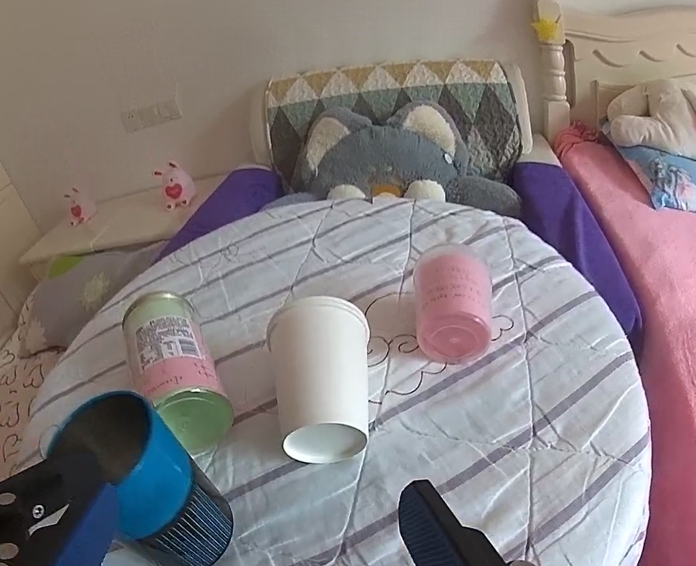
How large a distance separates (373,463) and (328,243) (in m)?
0.278

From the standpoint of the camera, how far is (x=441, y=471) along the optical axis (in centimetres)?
24.3

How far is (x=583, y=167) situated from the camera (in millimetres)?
941

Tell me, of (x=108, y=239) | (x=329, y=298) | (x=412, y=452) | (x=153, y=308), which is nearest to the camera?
(x=412, y=452)

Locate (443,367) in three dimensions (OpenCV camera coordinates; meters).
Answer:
(0.073, 0.060, 0.315)

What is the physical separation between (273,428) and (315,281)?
0.173 metres

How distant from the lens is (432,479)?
0.239 meters

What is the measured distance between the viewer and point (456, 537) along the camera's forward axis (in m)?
0.083

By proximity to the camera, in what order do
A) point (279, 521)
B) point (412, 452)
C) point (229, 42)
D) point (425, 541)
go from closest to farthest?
1. point (425, 541)
2. point (279, 521)
3. point (412, 452)
4. point (229, 42)

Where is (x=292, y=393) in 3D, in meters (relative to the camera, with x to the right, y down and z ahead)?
(-0.033, 0.066, 0.252)

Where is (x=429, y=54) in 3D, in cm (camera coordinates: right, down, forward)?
(26.7, -67.0, 112.3)

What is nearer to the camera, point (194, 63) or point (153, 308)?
point (153, 308)

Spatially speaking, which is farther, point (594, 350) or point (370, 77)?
point (370, 77)

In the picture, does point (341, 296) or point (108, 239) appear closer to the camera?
point (341, 296)

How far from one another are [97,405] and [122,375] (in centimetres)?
19.0

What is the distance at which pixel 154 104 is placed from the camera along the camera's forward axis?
1347 mm

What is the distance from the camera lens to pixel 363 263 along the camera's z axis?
441mm

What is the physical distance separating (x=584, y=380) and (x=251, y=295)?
31.4 cm

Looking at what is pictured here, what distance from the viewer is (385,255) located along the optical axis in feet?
1.471

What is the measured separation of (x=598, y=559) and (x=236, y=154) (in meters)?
1.481

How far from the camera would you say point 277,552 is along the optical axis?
0.211 metres

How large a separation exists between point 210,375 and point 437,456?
0.160m

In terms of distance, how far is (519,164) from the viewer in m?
0.976
